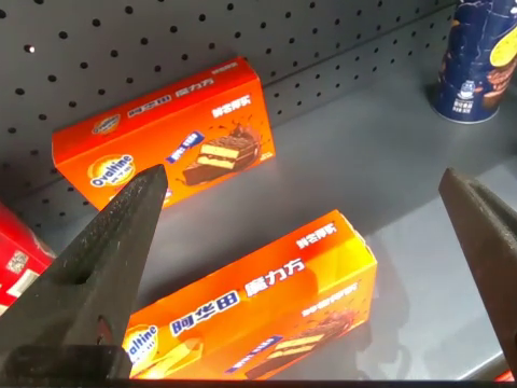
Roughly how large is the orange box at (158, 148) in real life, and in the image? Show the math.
Actual size ≈ 17.3 cm
Edges: (72, 184), (265, 106)
Size in pixels = √((265 − 72)² + (184 − 106)²) = 208 px
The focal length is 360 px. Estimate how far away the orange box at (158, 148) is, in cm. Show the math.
Distance from the camera = focal length × actual size / size in pixels = 360 × 17.3 / 208 = 29.9 cm
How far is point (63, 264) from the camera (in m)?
0.077
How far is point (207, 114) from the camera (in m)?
0.298
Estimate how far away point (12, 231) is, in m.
0.269
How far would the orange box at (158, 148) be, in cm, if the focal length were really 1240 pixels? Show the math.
Distance from the camera = focal length × actual size / size in pixels = 1240 × 17.3 / 208 = 103.1 cm
